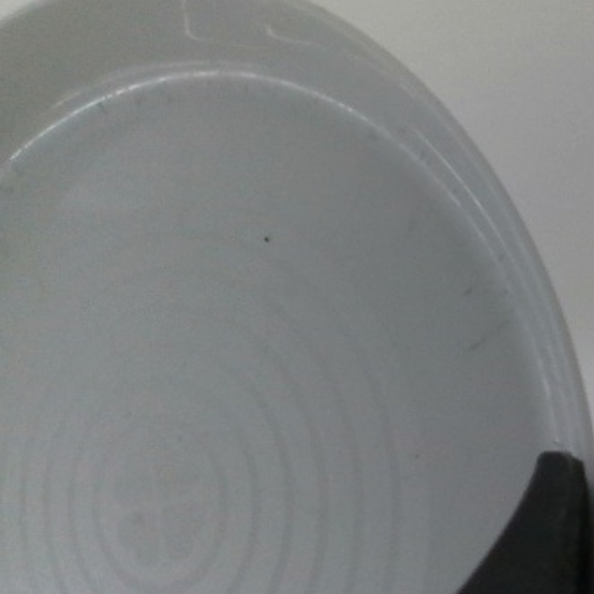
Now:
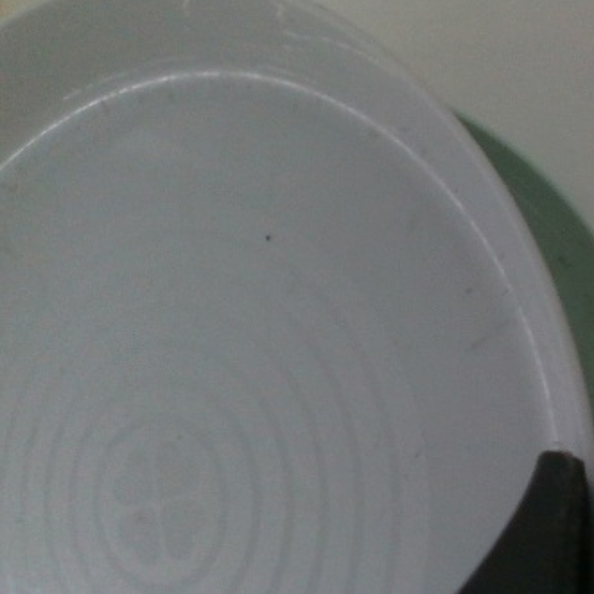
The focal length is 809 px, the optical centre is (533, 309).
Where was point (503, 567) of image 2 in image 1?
on the gripper
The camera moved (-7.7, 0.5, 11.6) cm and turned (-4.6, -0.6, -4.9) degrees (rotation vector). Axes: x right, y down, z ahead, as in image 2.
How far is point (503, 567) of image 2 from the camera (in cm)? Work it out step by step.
In image 1: it moves with the camera, so can't triangulate
Estimated depth ≈ 8.5 cm
